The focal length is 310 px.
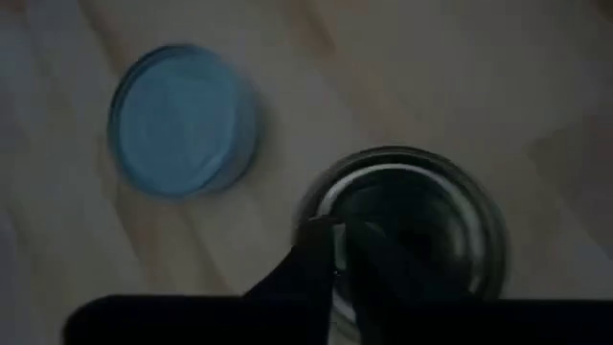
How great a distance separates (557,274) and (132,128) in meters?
0.236

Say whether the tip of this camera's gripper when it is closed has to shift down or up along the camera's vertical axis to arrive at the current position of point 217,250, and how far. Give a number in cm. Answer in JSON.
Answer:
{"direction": "down", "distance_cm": 3.0}

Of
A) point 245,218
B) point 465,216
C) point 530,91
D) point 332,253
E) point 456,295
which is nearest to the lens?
point 456,295

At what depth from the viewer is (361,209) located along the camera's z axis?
139mm

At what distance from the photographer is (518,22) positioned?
159 millimetres

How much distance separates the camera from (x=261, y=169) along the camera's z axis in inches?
7.54

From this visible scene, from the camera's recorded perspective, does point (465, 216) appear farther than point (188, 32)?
No

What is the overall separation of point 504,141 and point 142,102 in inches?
7.82

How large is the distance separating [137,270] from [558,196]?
253 mm

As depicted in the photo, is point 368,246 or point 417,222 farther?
point 417,222

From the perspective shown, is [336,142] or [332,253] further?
[336,142]

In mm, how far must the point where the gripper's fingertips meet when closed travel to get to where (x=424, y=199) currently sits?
48

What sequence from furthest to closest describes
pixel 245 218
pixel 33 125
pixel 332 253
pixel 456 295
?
1. pixel 33 125
2. pixel 245 218
3. pixel 332 253
4. pixel 456 295

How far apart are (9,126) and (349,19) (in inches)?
11.14

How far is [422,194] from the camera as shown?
13.4 centimetres

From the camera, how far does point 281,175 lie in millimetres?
188

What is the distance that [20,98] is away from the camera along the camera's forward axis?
0.823ft

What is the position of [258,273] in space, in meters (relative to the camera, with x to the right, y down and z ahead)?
(-0.030, 0.060, 0.189)

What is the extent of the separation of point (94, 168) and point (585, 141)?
301 mm

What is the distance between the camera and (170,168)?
17.0 cm

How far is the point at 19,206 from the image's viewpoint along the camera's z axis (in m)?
0.244

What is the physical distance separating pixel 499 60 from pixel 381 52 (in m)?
0.061

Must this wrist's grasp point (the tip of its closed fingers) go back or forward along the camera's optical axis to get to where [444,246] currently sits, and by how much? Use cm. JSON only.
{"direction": "forward", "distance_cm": 2.5}

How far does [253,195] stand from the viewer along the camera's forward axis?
192 mm

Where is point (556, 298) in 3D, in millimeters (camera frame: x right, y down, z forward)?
(119, 59, 147)

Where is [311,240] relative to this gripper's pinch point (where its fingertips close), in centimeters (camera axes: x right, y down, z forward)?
(-1.0, -0.1, -2.8)

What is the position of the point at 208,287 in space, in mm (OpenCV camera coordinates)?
(-63, 72, 197)
